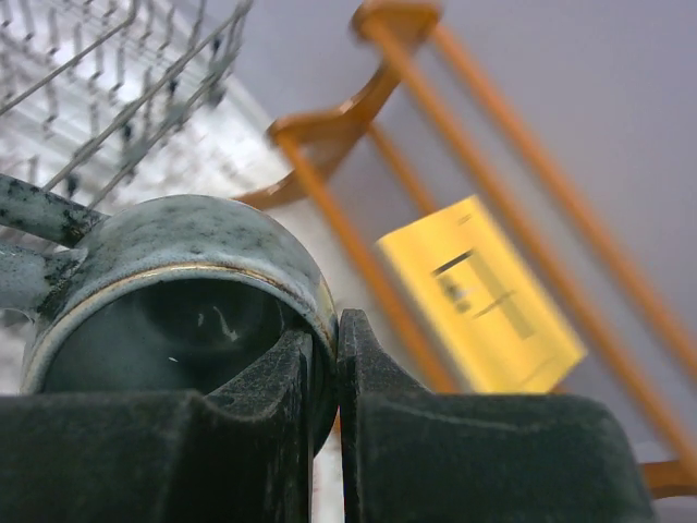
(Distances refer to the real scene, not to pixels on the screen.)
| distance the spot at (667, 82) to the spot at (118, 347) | 0.43m. |
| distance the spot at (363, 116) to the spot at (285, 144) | 0.11m. |
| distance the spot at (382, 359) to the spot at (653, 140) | 0.40m. |
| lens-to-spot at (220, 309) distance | 0.16m. |
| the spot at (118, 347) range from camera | 0.14m. |
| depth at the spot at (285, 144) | 0.44m. |
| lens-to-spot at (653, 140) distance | 0.37m. |
